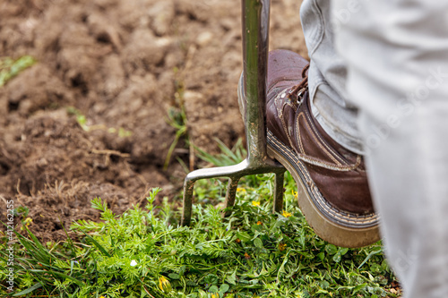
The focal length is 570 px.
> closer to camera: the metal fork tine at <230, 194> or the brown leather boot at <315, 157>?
brown leather boot
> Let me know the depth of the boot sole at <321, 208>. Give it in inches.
24.5
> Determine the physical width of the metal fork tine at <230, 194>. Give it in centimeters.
1.3
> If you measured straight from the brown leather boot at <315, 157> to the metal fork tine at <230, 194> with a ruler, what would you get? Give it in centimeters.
15.0
